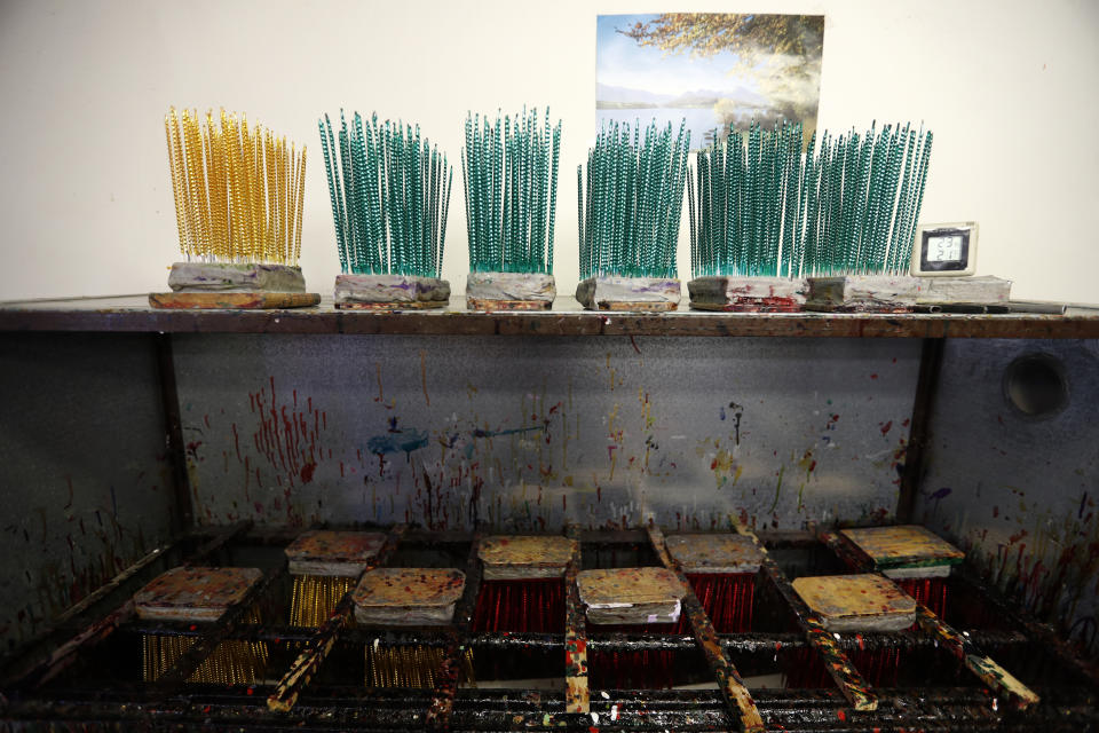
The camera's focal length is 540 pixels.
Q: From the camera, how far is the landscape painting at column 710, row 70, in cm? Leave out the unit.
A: 97.0
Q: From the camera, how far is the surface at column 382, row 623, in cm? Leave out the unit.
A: 77.1
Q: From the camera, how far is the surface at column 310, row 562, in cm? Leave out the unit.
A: 87.1
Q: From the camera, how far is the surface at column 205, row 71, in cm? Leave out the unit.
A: 97.2
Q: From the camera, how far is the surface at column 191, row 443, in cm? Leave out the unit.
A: 97.8
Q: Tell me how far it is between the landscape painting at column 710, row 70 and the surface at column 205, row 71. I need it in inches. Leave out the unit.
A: 35.9
